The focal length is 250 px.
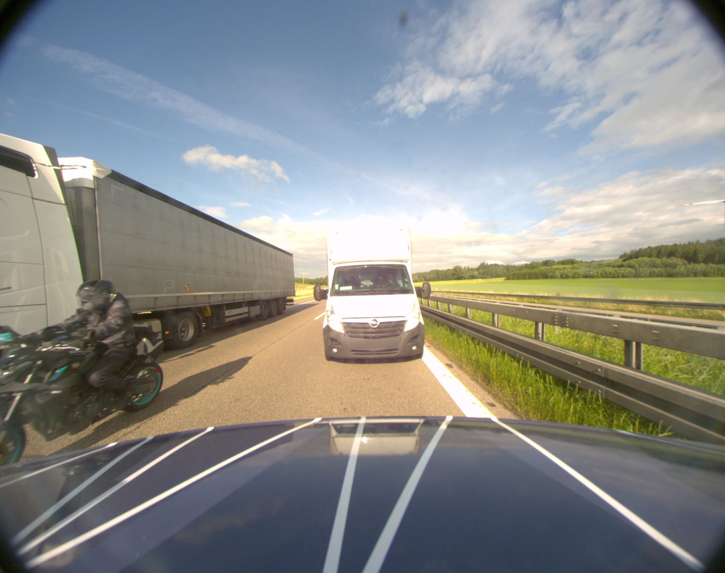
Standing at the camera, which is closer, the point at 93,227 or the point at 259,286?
the point at 93,227

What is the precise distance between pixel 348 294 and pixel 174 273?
15.2 feet

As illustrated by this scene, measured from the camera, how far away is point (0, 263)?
3425mm

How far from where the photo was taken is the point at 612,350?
2.40 meters

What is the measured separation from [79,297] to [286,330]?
6.17 metres

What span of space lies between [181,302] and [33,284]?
2956 millimetres

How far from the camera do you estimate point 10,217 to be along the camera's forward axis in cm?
357

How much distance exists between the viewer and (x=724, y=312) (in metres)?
11.5

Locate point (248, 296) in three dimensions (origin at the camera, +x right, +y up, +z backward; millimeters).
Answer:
(-4834, -314, -10698)

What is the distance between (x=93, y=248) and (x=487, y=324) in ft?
26.1

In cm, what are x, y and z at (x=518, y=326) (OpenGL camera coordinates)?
(240, -58, -395)

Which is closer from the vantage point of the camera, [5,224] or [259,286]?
[5,224]

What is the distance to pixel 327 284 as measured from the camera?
6940 mm

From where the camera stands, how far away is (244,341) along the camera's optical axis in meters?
8.29

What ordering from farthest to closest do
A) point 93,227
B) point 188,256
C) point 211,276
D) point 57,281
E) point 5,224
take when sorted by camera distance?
point 211,276, point 188,256, point 93,227, point 57,281, point 5,224

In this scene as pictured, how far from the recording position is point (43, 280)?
3.91 metres

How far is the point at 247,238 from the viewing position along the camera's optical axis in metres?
10.7

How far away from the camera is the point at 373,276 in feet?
23.3

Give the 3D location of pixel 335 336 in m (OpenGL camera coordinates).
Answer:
(-0.53, -0.87, -4.75)

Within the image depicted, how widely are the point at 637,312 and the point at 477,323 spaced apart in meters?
15.3

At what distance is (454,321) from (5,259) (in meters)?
8.23

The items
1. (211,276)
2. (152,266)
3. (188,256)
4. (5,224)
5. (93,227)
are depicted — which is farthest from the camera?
(211,276)

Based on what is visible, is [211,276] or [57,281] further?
[211,276]
